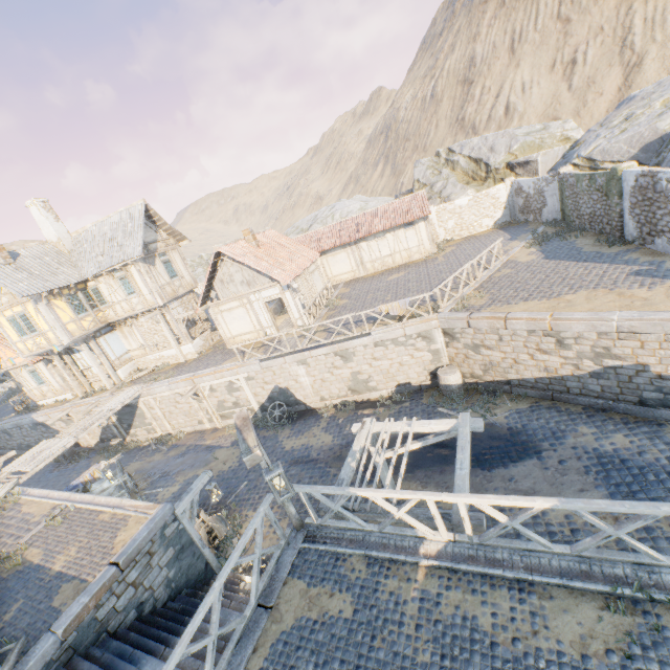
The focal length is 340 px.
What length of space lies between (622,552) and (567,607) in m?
1.09

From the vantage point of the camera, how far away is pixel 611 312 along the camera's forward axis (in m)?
10.1

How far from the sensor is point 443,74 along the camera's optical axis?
194 ft

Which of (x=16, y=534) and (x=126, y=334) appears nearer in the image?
(x=16, y=534)

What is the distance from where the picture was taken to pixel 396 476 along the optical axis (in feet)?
38.5

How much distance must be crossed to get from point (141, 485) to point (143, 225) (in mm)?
15132

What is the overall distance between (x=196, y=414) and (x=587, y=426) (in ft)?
61.1

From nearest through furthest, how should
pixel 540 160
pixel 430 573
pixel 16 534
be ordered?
1. pixel 430 573
2. pixel 16 534
3. pixel 540 160

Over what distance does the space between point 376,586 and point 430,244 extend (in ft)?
77.1

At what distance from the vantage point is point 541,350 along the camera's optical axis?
39.0 ft

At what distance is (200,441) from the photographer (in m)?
18.8

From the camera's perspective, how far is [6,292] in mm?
18516

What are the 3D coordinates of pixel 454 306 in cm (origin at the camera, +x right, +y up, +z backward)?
(524, 126, -1463)

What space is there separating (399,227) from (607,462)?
19.8m

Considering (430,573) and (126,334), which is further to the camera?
(126,334)

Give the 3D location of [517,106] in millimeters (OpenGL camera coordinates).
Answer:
(23448, 29361, -43000)

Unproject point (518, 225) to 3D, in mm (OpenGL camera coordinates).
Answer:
(13488, 8031, -24594)

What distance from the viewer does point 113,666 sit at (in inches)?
266

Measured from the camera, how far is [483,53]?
2055 inches

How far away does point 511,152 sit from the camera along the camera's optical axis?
2692 cm

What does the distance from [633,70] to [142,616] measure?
55286 mm

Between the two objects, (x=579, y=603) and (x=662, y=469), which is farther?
(x=662, y=469)

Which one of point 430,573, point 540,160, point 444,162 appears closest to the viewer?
point 430,573
